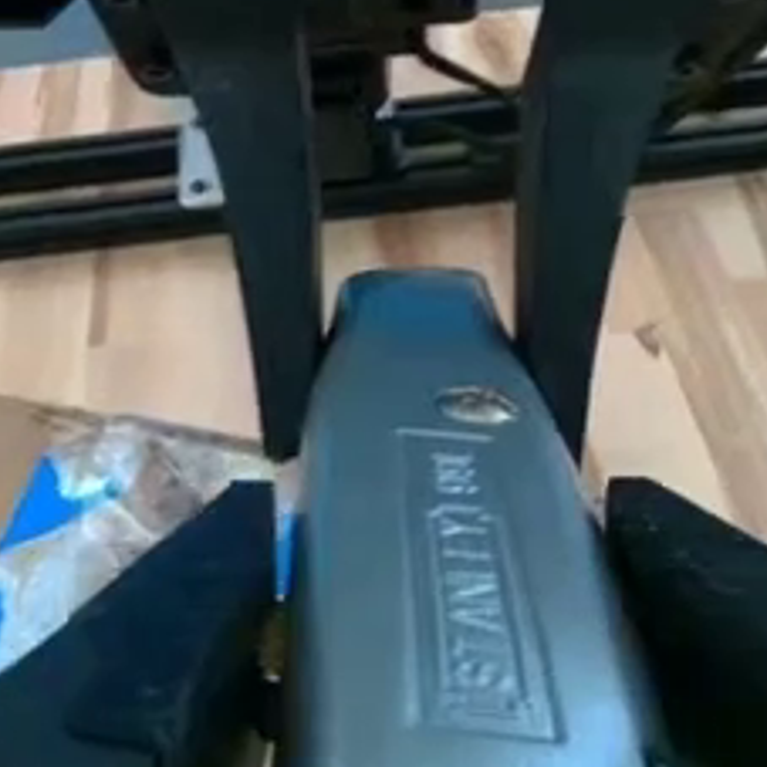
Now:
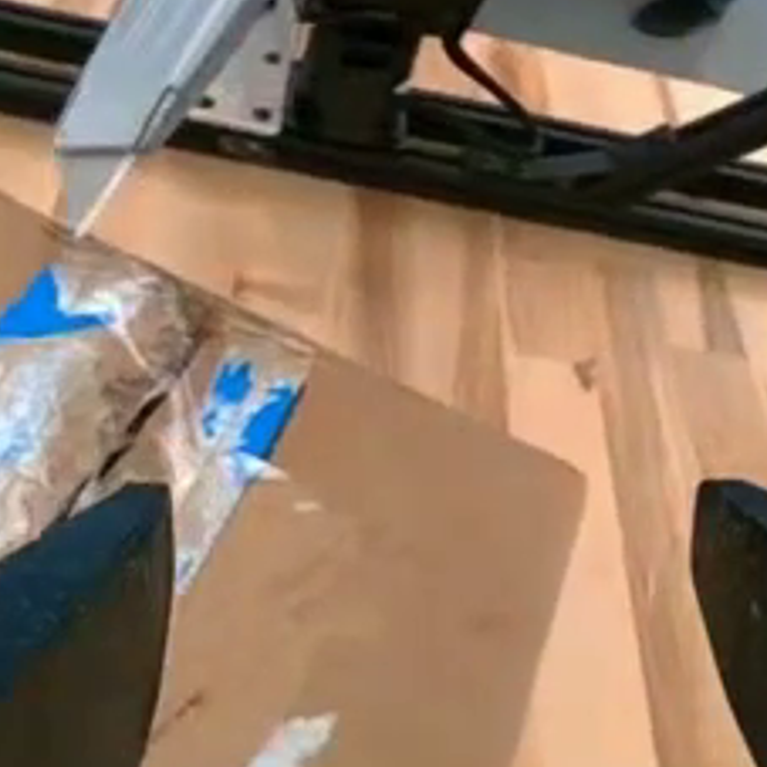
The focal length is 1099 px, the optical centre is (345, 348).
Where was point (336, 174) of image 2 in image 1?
[348, 212]
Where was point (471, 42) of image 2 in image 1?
[443, 35]
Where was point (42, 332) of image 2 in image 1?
[50, 528]
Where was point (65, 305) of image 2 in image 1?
[68, 489]
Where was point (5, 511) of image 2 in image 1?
hidden
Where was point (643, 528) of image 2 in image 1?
[749, 484]
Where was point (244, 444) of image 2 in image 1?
hidden
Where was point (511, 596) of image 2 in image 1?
hidden
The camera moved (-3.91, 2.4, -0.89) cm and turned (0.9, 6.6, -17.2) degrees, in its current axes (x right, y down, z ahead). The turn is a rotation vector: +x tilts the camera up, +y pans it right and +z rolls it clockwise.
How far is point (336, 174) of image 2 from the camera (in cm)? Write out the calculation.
Same point in image 1: (348, 212)
Lens distortion: small
Without the rotation = (348, 212) rotated by (-0.9, -6.6, 17.2) degrees = (261, 217)
Shift in x = 261 − 336 = -75 px
Pixels from centre = 261 − 345 = -84 px
Depth = (focal length × move right − pixels from centre × move ahead) ÷ shift = (1099 × (-3.91) − (-84) × (-0.89)) ÷ (-75) = (-4297.09 − 74.76) ÷ (-75) = -4371.85 ÷ (-75) = 58.3 cm
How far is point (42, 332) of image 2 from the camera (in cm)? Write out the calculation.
Same point in image 1: (50, 528)
Lens distortion: small
Without the rotation = (50, 528) rotated by (-0.9, -6.6, 17.2) degrees = (-135, 434)
Shift in x = -135 − 42 = -177 px
Pixels from centre = -135 − 345 = -480 px
Depth = (focal length × move right − pixels from centre × move ahead) ÷ shift = (1099 × (-3.91) − (-480) × (-0.89)) ÷ (-177) = (-4297.09 − 427.2) ÷ (-177) = -4724.29 ÷ (-177) = 26.7 cm
